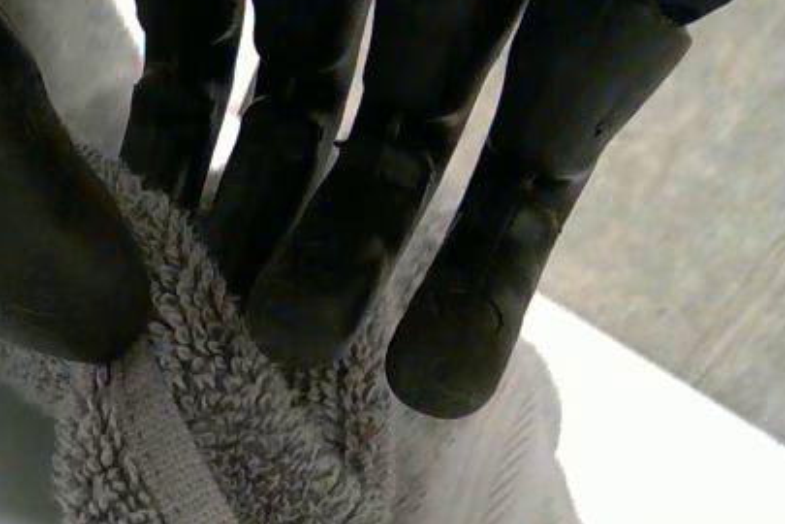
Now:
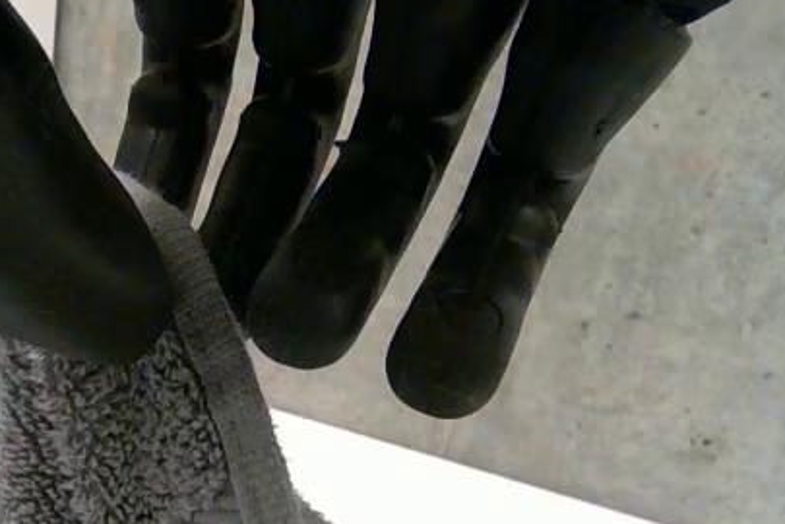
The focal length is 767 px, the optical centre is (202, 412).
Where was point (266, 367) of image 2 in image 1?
hidden
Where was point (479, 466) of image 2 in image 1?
[737, 411]
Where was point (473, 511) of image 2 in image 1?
[733, 456]
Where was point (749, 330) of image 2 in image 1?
out of view
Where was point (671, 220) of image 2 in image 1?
out of view
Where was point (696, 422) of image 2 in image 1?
out of view
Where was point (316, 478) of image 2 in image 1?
[545, 352]
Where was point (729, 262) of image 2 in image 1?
out of view
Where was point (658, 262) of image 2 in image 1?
out of view
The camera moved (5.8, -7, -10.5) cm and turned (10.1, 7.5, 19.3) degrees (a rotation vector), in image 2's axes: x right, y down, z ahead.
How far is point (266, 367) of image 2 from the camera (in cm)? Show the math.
Match in image 1: hidden, so can't triangulate
Estimated depth: about 85.4 cm
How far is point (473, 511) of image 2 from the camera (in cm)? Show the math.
Match in image 1: (733, 456)
Lens distortion: small
Corrected for the turn = (733, 456) rotated by (-10.1, -7.5, -19.3) degrees = (608, 432)
Shift in x = 608 - 473 = 135 px
Pixels from centre = 608 - 202 = 406 px
Depth = (focal length * move right - pixels from centre * move ahead) / shift = (767 * 5.8 - 406 * (-10.5)) / 135 = (4448.6 - (-4263)) / 135 = 8711.6 / 135 = 64.5 cm
